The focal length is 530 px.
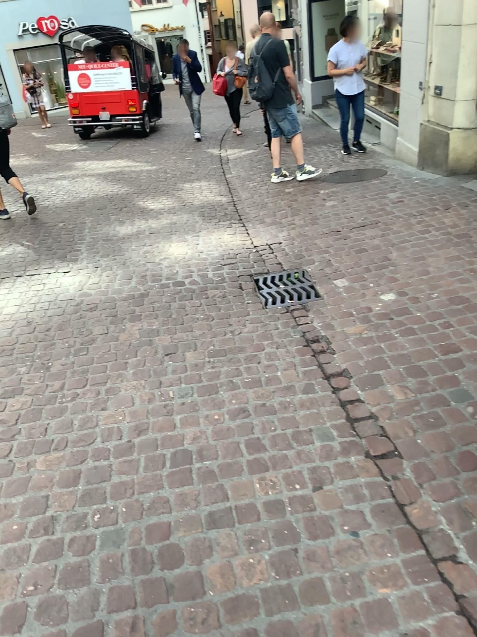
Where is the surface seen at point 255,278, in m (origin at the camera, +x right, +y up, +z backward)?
(0.13, 0.22, -3.60)

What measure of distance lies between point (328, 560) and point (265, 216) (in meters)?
3.52

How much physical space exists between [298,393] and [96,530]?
1.04 m

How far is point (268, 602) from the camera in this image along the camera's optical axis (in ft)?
5.01

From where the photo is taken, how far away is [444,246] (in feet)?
11.9

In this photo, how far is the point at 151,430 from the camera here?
2.22 metres

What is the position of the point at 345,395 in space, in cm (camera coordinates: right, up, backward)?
(48, -38, -236)

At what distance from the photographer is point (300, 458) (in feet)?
6.66

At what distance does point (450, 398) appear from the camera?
222cm

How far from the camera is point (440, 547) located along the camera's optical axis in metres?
1.64

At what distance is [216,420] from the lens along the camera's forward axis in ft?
7.42

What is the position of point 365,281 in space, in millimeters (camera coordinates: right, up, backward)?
(813, 193, -3355)

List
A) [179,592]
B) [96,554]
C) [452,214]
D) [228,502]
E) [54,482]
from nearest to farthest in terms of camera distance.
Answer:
[179,592] → [96,554] → [228,502] → [54,482] → [452,214]

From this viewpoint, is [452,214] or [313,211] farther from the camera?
[313,211]

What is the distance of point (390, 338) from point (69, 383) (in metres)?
1.62

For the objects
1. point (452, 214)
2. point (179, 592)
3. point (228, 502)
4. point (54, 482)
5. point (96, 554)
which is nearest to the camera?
point (179, 592)

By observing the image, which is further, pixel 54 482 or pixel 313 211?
pixel 313 211

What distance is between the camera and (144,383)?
254 centimetres

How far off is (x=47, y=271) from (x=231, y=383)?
2.09 metres

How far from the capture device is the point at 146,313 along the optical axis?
320 centimetres

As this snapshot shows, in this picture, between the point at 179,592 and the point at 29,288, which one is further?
the point at 29,288

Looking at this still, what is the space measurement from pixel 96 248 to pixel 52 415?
221cm

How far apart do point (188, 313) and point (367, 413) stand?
133cm
